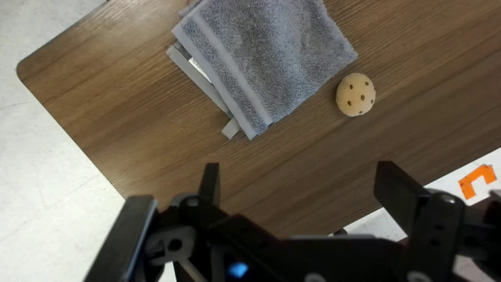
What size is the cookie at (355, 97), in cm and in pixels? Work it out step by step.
Actual size ≈ 5.4 cm
Edges: (349, 74), (360, 115)
Apparent size = √((360 − 349)² + (115 − 74)²) = 42 px
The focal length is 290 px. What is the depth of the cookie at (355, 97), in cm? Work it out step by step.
Depth = focal length × actual size ÷ apparent size = 290 × 5.4 ÷ 42 = 37.3 cm
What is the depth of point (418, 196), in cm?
12.5
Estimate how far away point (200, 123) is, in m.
0.393
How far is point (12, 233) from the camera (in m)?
1.258
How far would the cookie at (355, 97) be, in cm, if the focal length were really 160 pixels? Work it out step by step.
Depth = focal length × actual size ÷ apparent size = 160 × 5.4 ÷ 42 = 20.6 cm
